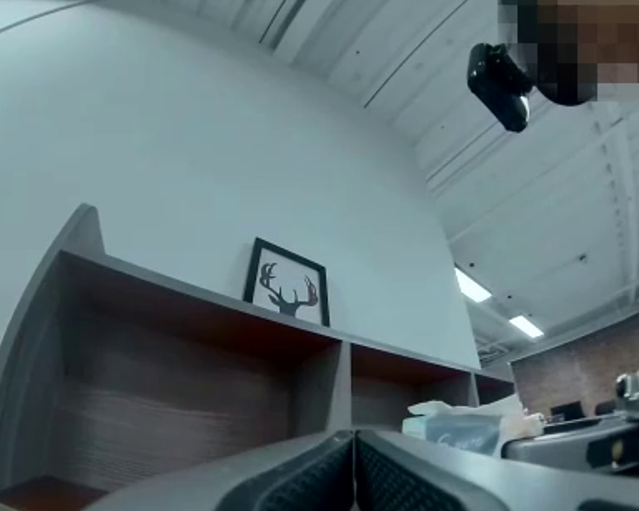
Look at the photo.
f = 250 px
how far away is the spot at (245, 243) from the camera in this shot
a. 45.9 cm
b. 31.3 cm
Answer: a
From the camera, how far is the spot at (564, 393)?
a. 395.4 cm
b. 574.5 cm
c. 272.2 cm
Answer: c
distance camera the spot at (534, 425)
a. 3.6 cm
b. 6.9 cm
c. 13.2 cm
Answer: c
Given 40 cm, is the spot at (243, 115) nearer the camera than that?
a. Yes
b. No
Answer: b
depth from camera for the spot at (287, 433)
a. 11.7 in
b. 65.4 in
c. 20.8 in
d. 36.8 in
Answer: a
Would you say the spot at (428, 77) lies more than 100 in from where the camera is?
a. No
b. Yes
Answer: a
